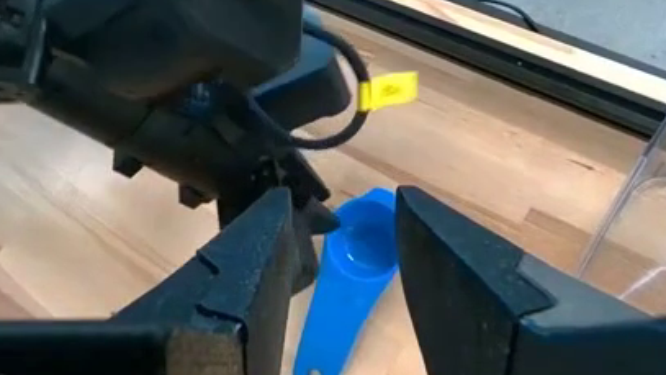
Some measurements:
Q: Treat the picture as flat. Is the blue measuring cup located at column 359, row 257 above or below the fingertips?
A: The blue measuring cup located at column 359, row 257 appears below the fingertips in the picture.
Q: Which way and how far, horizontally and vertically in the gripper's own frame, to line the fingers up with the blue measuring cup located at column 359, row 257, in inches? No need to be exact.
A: Move 1 in to the right and 6 in down.
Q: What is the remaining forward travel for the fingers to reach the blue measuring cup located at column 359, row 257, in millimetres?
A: Estimated 194 mm.
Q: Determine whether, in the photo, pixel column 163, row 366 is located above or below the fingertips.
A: In the photo, pixel column 163, row 366 is below the fingertips.
